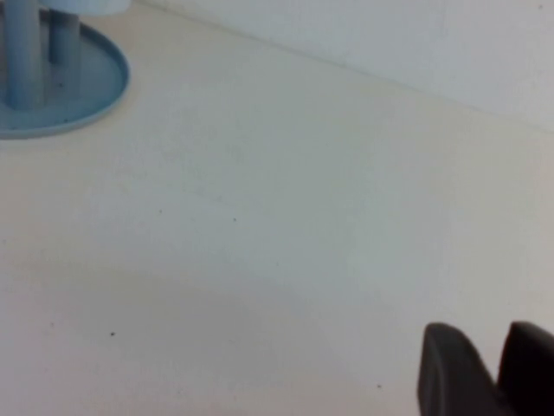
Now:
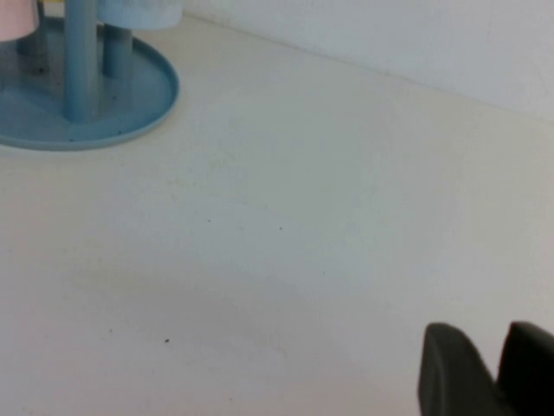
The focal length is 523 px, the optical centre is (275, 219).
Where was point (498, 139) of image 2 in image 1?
[448, 131]
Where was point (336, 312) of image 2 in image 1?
[287, 302]
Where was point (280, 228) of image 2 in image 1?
[233, 219]
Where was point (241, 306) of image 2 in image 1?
[192, 298]
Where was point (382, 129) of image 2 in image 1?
[336, 120]
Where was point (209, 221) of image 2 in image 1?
[159, 212]
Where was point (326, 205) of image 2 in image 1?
[280, 196]
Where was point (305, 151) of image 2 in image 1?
[259, 141]
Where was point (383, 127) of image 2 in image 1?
[337, 118]
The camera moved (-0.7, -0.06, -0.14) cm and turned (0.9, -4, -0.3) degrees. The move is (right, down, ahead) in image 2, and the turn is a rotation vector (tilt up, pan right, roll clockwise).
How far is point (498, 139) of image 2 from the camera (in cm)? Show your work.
In image 1: (448, 131)
Lens distortion: small
Without the rotation = (448, 131) rotated by (-0.9, 4, 0.3) degrees = (489, 138)
Disparity in x = 489 − 498 = -9 px, too small to triangulate
Estimated depth ≈ 49.5 cm
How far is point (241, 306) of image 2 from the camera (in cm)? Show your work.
In image 1: (192, 298)
Lens distortion: small
Without the rotation = (192, 298) rotated by (-0.9, 4, 0.3) degrees = (228, 305)
Disparity in x = 228 − 241 = -13 px
Pixels from centre = 228 − 275 = -47 px
Depth = (focal length × move right − pixels from centre × move ahead) ÷ disparity = (523 × (-0.7) − (-47) × (-0.14)) ÷ (-13) = (-366.1 − 6.58) ÷ (-13) = -372.68 ÷ (-13) = 28.7 cm
